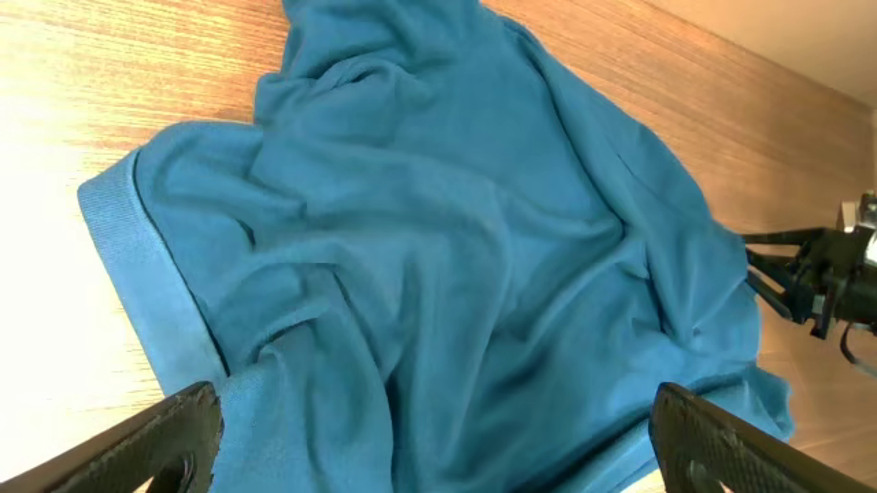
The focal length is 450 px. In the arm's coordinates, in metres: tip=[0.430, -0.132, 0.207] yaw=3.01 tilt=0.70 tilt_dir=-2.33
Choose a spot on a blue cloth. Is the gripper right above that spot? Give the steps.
Blue cloth: at (430, 259)
Going straight down, the gripper lands at: (293, 329)
Error right in the image: about 0.087 m
Error up in the image: about 0.045 m
Image right, in the arm's axes = (cos(yaw), sin(yaw)) = (cos(3.01), sin(3.01)) = (-0.991, 0.131)
Image up, in the arm's axes = (-sin(yaw), cos(yaw)) = (-0.131, -0.991)
Move = error right * image right + error up * image up = 0.087 * (-0.991, 0.131) + 0.045 * (-0.131, -0.991) = (-0.092, -0.033) m
Goal = tip + move = (0.430, -0.132) + (-0.092, -0.033) = (0.338, -0.165) m
Distance to move = sqrt((-0.092)^2 + (-0.033)^2) = 0.098 m
Lined up (within 0.02 m)? 0.098 >= 0.02, so no
